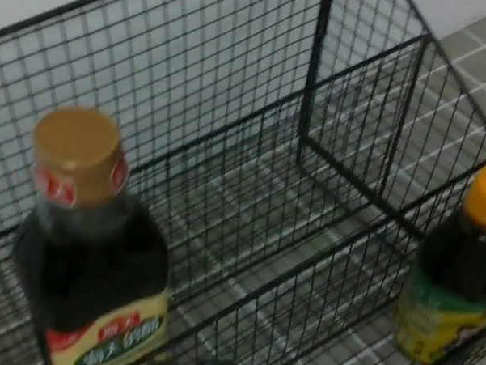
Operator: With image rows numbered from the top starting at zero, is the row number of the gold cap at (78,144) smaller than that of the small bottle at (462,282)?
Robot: yes
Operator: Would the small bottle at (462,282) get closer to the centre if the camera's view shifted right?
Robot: yes
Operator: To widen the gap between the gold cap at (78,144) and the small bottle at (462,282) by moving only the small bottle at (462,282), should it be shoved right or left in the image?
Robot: right
